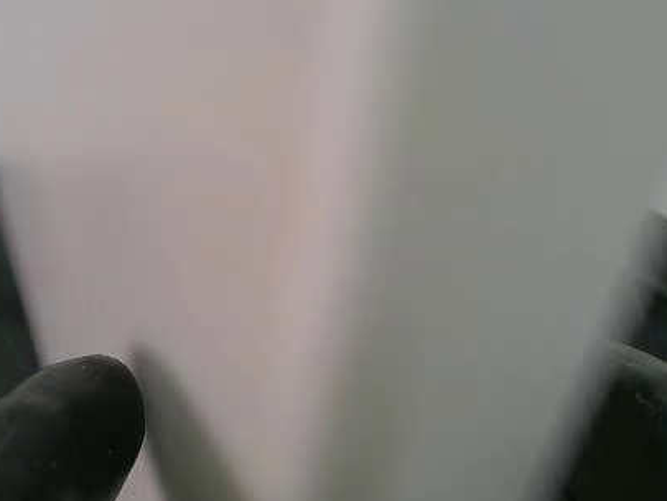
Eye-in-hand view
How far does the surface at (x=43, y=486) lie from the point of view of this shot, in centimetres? 6.2 centimetres
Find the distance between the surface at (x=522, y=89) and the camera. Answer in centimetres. 5.1 centimetres
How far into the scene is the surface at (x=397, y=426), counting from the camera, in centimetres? 6.1 centimetres
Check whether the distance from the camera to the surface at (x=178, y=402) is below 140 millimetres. yep
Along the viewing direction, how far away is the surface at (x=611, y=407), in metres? 0.079 metres
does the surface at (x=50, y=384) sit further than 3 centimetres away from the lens yep
